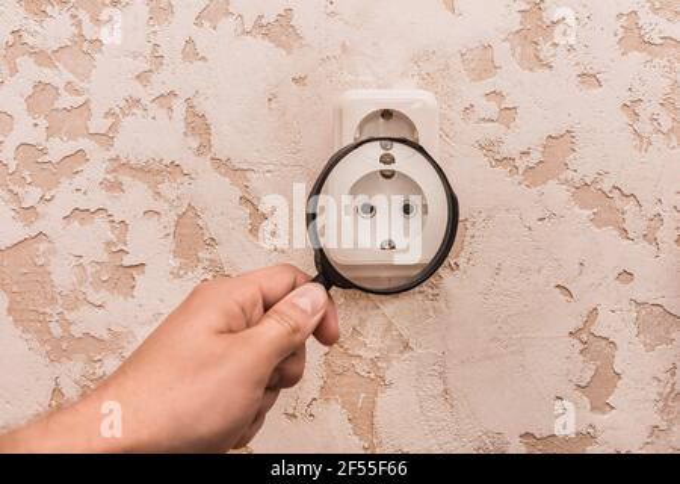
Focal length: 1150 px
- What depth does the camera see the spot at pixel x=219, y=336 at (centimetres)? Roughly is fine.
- The spot at pixel x=219, y=336 has a depth from the camera of 66 centimetres.
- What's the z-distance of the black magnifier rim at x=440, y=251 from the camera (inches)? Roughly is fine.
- The distance from the camera to the black magnifier rim at x=440, y=251 is 29 inches.
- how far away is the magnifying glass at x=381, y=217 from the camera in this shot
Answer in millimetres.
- The depth of the magnifying glass at x=381, y=217 is 753 millimetres.
